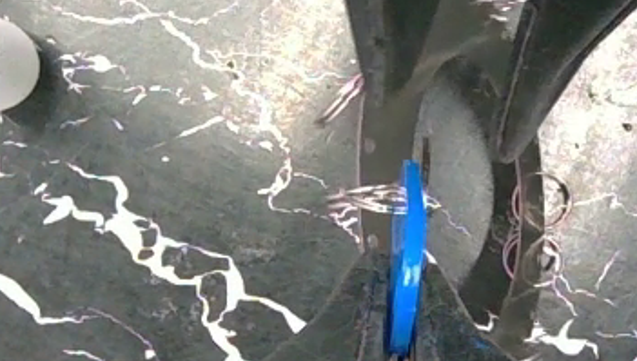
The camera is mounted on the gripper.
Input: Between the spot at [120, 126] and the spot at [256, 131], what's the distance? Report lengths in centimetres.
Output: approximately 5.1 cm
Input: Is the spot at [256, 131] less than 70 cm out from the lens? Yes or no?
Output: yes
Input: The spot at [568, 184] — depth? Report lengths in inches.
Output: approximately 11.6 in
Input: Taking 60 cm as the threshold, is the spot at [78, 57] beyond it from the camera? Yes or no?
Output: no
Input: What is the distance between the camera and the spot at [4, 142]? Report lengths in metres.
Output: approximately 0.311 m
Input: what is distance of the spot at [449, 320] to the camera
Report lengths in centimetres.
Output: approximately 10.8 cm
